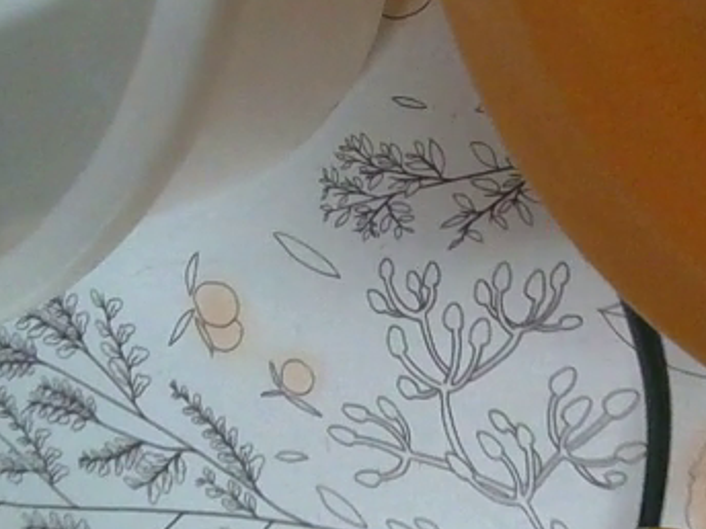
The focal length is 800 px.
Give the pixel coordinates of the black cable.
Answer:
(657, 415)

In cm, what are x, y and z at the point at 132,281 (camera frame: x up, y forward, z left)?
(-0.3, 15.9, 4.1)

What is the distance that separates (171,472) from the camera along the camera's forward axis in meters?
0.164

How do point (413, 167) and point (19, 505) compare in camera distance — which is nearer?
point (413, 167)

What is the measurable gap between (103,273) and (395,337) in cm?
6.1

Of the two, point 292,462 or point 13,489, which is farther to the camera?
point 13,489

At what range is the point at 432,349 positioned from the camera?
135mm

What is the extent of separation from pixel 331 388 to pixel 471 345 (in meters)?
0.028

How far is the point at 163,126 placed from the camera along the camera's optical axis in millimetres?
71

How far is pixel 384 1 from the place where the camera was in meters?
0.123

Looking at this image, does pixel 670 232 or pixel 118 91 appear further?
pixel 118 91

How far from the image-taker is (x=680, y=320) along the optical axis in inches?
2.33

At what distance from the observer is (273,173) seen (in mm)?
141

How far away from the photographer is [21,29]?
0.155 m

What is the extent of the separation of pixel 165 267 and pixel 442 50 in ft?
0.219

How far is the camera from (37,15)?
15.3 centimetres

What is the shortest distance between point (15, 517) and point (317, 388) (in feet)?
0.277

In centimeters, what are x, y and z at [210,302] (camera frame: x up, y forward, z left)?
(-0.7, 15.2, 2.6)
